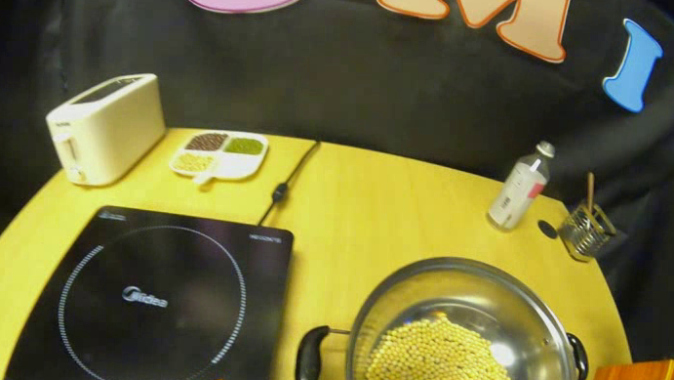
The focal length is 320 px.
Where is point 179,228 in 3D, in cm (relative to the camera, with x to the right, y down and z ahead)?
(-17.6, 4.1, 31.6)

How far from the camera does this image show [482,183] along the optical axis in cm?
63.4

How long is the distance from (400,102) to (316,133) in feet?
0.58

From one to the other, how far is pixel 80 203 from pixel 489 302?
2.045 feet

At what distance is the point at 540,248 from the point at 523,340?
274 mm

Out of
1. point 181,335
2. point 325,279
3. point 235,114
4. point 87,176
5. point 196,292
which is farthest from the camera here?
point 235,114

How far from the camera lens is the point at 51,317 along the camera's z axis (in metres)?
0.18

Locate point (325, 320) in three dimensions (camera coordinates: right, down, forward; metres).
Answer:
(-0.011, 0.151, 0.293)

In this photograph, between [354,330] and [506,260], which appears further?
[506,260]

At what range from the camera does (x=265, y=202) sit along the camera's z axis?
44.2cm

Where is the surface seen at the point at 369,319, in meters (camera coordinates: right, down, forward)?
(0.030, 0.125, 0.246)

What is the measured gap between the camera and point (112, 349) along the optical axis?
0.18 metres

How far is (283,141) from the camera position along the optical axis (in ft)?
2.02

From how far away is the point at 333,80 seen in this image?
538mm

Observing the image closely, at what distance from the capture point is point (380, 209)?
1.563ft

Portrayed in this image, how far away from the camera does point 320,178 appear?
519mm

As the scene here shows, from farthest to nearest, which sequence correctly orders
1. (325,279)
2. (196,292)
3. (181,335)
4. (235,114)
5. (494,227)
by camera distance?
(235,114) > (494,227) > (325,279) > (196,292) > (181,335)

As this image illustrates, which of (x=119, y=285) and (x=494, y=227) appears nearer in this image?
(x=119, y=285)

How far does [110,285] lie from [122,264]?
0.03 m

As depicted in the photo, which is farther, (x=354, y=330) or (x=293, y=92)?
(x=293, y=92)

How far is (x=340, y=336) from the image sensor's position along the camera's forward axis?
0.28 metres

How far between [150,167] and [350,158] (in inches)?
14.67

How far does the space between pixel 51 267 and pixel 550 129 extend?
90.2 centimetres
